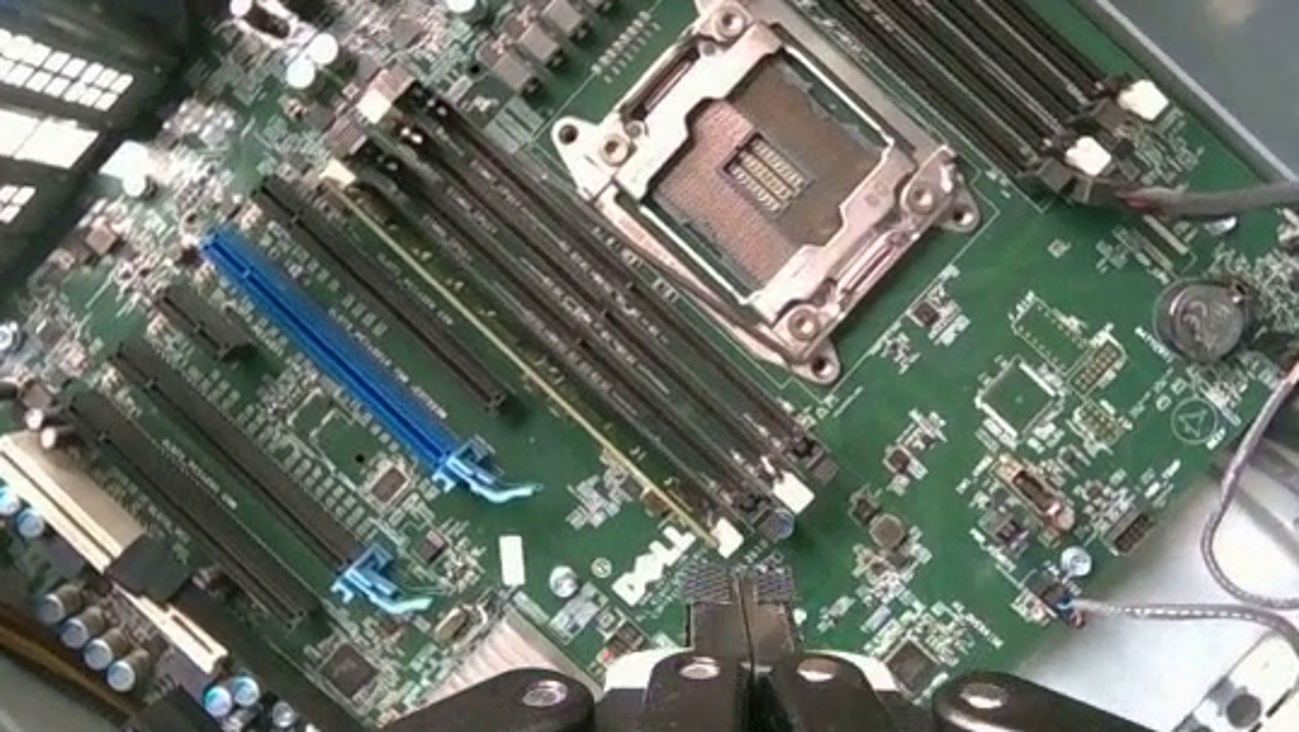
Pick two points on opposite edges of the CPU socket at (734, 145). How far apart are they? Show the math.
Physical size ≈ 8.3 cm
Edge pixels: (651, 69), (878, 278)
Size in the image = √((878 - 651)² + (278 - 69)²) = 309 px
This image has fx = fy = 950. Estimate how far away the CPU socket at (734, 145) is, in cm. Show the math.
Depth = focal length · physical size / size in the image = 950 · 8.3 / 309 = 25.5 cm
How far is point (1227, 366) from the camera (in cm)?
25.9
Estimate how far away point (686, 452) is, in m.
0.261
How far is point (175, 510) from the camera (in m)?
0.261
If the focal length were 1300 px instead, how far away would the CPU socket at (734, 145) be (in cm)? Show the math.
Depth = focal length · physical size / size in the image = 1300 · 8.3 / 309 = 34.9 cm
